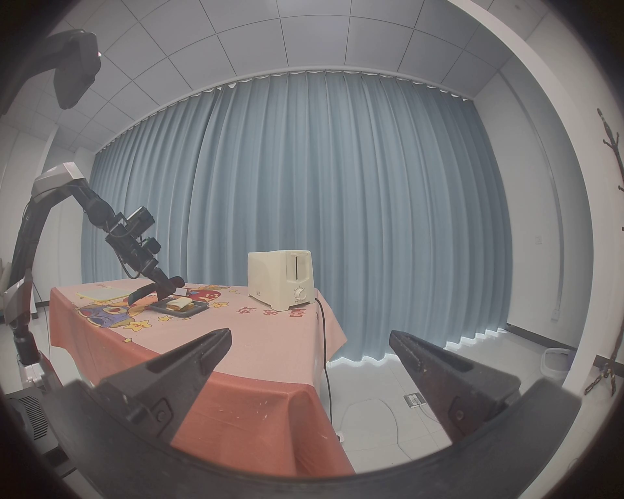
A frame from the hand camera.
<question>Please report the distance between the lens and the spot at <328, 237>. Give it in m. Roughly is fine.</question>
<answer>1.26 m.</answer>
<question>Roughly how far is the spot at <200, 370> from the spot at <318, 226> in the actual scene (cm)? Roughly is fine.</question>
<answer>122 cm.</answer>
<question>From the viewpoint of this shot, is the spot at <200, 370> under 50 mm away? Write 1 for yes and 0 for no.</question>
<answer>0</answer>
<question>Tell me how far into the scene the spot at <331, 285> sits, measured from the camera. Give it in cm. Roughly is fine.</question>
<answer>124 cm.</answer>
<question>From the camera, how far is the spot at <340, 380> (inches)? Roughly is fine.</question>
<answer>40 in.</answer>
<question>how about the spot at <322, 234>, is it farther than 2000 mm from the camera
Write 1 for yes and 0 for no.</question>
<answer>0</answer>
